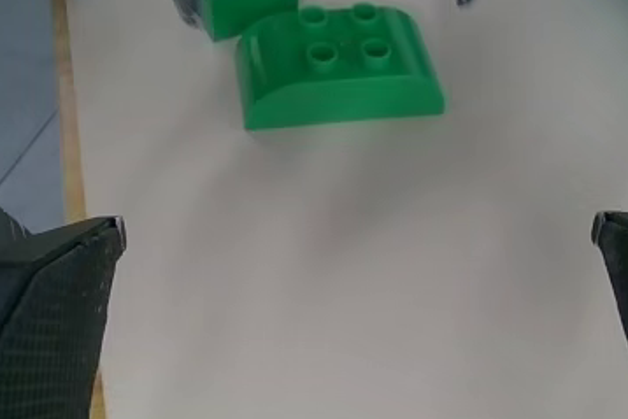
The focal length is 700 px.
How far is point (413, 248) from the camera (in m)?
0.197
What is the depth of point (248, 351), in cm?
17.5
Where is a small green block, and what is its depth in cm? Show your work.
Location: (314, 65)
Edges: (239, 71), (426, 56)
Size in the image = √((426 − 239)² + (71 − 56)²) = 188 px
Physical size ≈ 5.7 cm
Distance = focal length × physical size / size in the image = 700 × 5.7 / 188 = 21.2 cm
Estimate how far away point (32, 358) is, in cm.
7.2
